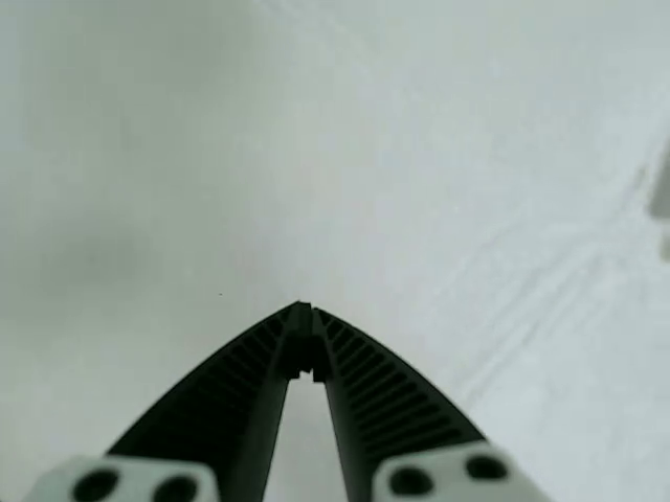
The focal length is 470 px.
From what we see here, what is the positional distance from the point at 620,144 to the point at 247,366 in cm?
18.7

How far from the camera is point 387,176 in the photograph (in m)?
0.21

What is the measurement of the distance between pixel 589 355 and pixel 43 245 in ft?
0.86

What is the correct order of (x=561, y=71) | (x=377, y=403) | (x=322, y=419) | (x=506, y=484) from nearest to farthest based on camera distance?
(x=506, y=484) → (x=377, y=403) → (x=561, y=71) → (x=322, y=419)

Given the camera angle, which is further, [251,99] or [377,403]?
[251,99]

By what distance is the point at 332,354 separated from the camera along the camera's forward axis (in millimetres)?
110

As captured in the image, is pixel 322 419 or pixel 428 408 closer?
pixel 428 408

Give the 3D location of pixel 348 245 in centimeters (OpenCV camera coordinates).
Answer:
(0.6, -0.3, 21.9)

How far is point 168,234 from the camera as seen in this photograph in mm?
222

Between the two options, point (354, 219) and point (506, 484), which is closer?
point (506, 484)

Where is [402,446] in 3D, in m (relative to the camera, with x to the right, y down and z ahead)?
(0.012, 0.034, 0.082)

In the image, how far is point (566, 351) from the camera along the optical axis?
22.2 centimetres

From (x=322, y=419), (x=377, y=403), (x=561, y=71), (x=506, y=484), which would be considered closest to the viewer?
(x=506, y=484)

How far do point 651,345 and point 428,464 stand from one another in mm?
195

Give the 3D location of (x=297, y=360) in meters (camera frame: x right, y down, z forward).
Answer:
(-0.010, 0.028, 0.121)

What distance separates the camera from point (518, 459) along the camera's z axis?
0.23 meters

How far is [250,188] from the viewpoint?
0.711 feet

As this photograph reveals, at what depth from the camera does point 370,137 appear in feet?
0.69

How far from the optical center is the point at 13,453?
0.804ft

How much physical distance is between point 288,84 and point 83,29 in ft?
0.31

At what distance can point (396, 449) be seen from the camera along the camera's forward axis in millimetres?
81

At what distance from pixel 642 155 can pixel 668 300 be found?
0.07 m
